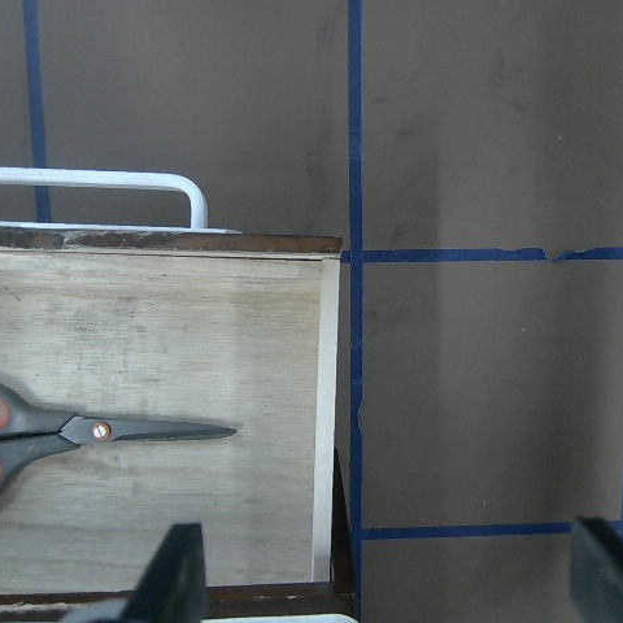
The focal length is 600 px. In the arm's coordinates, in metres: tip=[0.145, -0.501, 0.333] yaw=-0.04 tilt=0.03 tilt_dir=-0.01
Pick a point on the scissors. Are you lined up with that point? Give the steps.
Scissors: pixel (1, 434)
Spot straight below the gripper: (339, 345)
Offset right in the picture ≈ -0.208 m
Offset up in the picture ≈ -0.031 m
Picture right, in the arm's axes = (cos(yaw), sin(yaw)) = (cos(-0.04), sin(-0.04)) = (0.999, -0.040)
Picture up, in the arm's axes = (-sin(yaw), cos(yaw)) = (0.040, 0.999)
Move = offset right × picture right + offset up × picture up = -0.208 × (0.999, -0.040) + (-0.031) × (0.040, 0.999) = (-0.209, -0.023) m
Goal = tip + move = (0.145, -0.501) + (-0.209, -0.023) = (-0.064, -0.524) m
Length of the move = √((-0.209)² + (-0.023)²) = 0.210 m
Lined up (within 0.02 m)? 0.210 ≥ 0.02, so no
